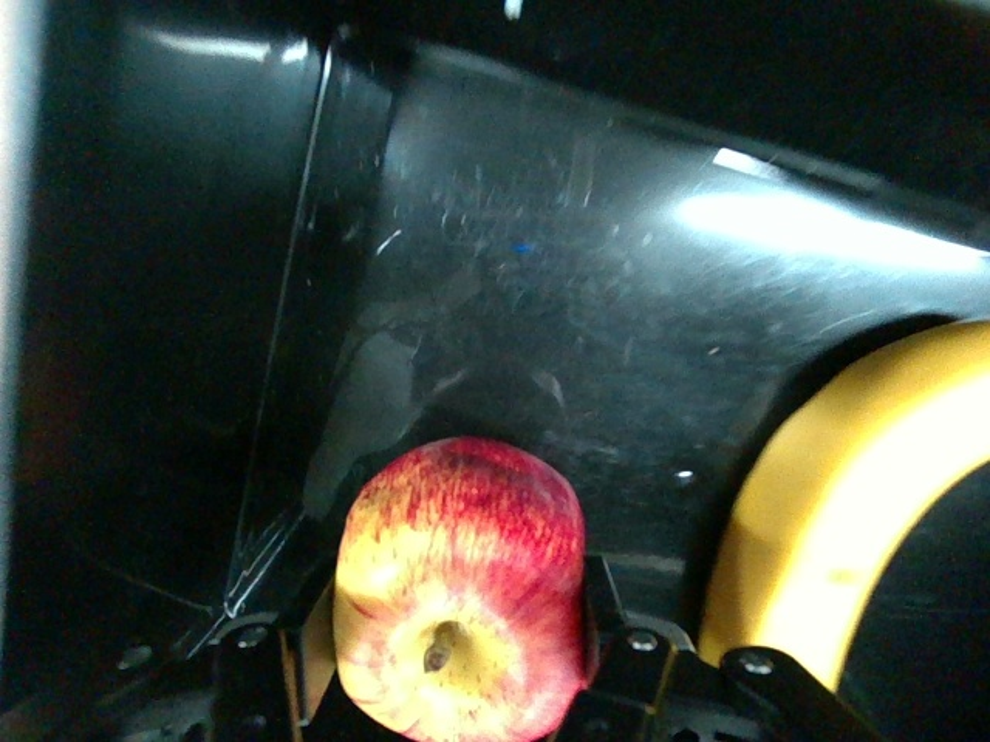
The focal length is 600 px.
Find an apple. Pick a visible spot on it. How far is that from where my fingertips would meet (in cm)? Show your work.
Where the fingertips would meet: pixel (462, 604), depth ≈ 16.4 cm
Apple: pixel (458, 629), depth ≈ 14.0 cm
Forward = object depth - fingertip depth = 14.0 - 16.4 = -2.4 cm
Right of the fingertips ≈ 0.1 cm
Down from the fingertips ≈ -0.3 cm
Distance = sqrt(forward^2 + right^2 + down^2) = sqrt((-2.4)^2 + 0.1^2 + (-0.3)^2) = 2.4 cm
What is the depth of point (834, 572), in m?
0.169
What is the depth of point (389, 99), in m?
0.183
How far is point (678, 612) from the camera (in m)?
0.221
